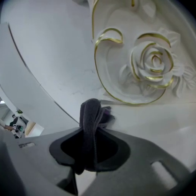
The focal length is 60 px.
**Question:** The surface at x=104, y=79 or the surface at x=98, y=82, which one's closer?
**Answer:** The surface at x=104, y=79, by the look of it.

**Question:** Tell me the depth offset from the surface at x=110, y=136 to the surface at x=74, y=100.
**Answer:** By about 21.8 centimetres.

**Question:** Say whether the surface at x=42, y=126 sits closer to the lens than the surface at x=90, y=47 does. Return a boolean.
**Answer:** false

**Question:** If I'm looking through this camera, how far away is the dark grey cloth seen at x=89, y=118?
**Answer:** 10.0 centimetres or so.

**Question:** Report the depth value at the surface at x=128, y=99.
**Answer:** I'd estimate 11.6 centimetres.

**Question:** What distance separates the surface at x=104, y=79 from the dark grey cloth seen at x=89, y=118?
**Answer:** Close to 7.5 centimetres.

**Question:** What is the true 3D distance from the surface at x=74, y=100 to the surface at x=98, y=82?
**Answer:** Just about 18.9 centimetres.

